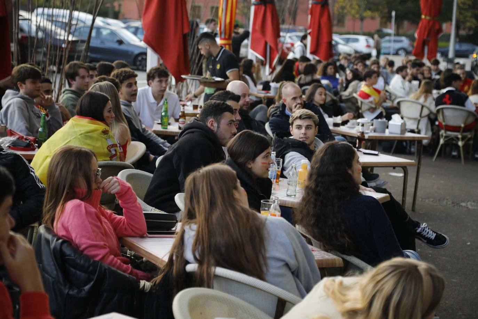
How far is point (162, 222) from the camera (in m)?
6.80
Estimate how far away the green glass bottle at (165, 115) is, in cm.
1410.9
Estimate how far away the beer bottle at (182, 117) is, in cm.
1395.7
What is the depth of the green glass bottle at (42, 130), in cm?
1112.5
